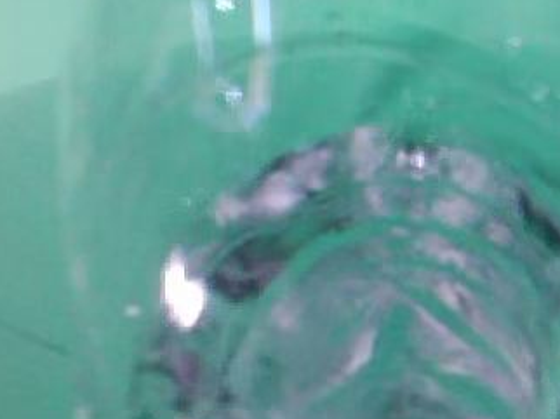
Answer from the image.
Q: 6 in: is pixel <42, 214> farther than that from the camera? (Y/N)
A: Y
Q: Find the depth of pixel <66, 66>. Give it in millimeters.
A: 348 mm, roughly.
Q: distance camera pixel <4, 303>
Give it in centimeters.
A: Maybe 25.9 cm.
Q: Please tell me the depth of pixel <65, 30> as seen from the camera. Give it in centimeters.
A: 37.3 cm, roughly.
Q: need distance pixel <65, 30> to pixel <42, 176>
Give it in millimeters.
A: About 98 mm, straight-line.
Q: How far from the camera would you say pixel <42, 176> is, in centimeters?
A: 30.1 cm, roughly.
